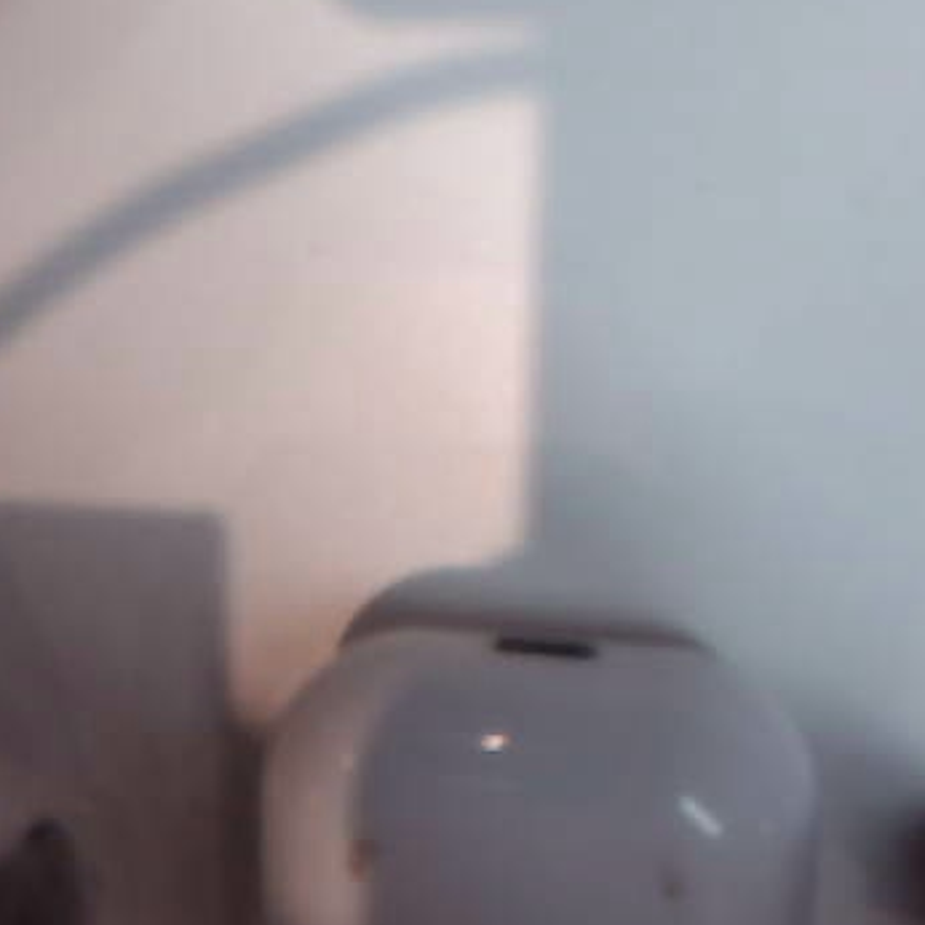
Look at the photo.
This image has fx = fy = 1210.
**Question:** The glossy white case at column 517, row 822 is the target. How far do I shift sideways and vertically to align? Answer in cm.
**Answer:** Shift it 0.1 centimetres to the right and 0.8 centimetres up.

